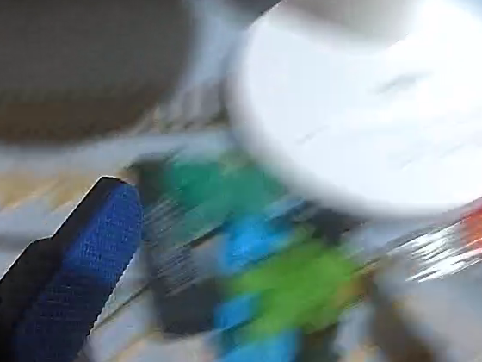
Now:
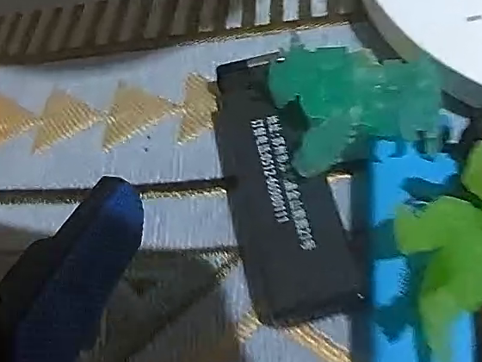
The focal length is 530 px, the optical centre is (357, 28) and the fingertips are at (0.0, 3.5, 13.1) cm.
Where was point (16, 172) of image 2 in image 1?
out of view
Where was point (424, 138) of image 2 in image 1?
[271, 218]
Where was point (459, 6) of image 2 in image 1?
[305, 123]
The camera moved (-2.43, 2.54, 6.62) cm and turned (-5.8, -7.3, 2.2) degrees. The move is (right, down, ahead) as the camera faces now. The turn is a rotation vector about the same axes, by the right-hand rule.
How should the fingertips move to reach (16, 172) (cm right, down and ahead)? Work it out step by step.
Same point in image 1: out of view, so can't triangulate
Depth: about 14.4 cm
Right of the camera: about -11.3 cm
Down from the camera: about 4.8 cm
Offset = (right, down, depth) - fingertips = (-11.3, 4.8, 14.4) - (0.0, 3.5, 13.1) = (-11.3, 1.3, 1.3) cm
If I closed now, would that point be between the fingertips? no
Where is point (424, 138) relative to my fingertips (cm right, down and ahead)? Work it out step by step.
Same point in image 1: (271, 218)
Lens distortion: too large to triangulate
Depth: about 13.5 cm
Right of the camera = (x - centre x) * depth / focal length = (424 - 357) * 13.5 / 530 = 1.7 cm
Down from the camera = (y - centre y) * depth / focal length = (138 - 28) * 13.5 / 530 = 2.8 cm
Offset = (right, down, depth) - fingertips = (1.7, 2.8, 13.5) - (0.0, 3.5, 13.1) = (1.7, -0.7, 0.4) cm
If I closed now, would that point be between the fingertips? maybe
